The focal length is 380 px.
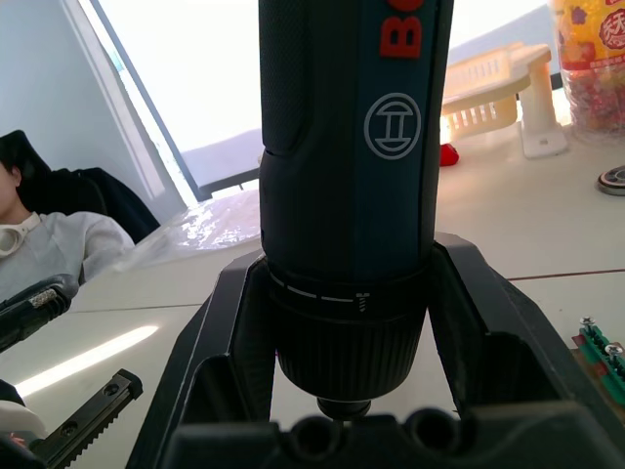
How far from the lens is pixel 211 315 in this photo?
70 mm

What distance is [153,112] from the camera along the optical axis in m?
1.083

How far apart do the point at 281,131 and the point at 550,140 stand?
457 mm

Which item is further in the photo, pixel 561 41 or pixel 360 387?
pixel 561 41

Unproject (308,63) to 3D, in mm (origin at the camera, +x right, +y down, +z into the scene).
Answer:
(-1, -30, 64)

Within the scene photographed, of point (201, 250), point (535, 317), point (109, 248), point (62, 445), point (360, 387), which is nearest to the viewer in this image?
point (535, 317)

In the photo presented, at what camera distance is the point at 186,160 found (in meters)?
1.137

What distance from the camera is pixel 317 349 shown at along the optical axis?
83 millimetres

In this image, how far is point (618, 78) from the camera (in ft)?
1.154

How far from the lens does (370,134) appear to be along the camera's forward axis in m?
0.066

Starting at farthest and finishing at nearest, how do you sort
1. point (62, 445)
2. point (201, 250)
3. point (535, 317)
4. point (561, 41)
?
point (201, 250), point (561, 41), point (62, 445), point (535, 317)

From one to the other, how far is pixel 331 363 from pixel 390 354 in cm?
1.4

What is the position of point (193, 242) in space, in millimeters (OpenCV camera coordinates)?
(-184, 11, 563)

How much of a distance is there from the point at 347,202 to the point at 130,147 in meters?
1.206

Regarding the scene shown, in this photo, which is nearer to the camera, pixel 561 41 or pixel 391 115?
pixel 391 115

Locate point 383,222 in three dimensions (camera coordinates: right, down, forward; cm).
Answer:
(1.3, -0.2, 7.1)

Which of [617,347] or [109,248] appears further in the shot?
[109,248]

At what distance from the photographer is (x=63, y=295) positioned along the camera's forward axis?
0.162 meters

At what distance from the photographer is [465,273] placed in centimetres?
7.1

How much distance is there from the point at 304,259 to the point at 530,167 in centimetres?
43.4

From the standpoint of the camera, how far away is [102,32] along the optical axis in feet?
3.300
